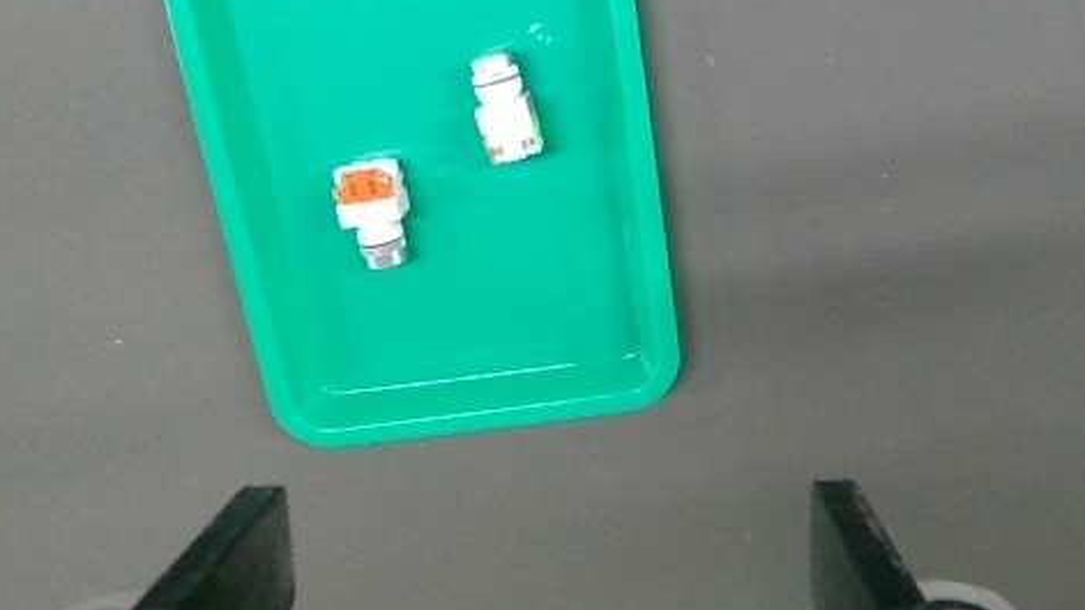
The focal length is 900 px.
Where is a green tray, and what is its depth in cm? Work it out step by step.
Position in the image: (330, 21)
Endpoints: (212, 190), (650, 129)
Size in pixels = √((650 − 212)² + (190 − 129)²) = 442 px
Physical size ≈ 26.2 cm
Depth = focal length × physical size / size in pixels = 900 × 26.2 / 442 = 53.3 cm
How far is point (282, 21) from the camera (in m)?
0.532
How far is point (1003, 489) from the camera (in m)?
0.618
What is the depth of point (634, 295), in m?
0.574
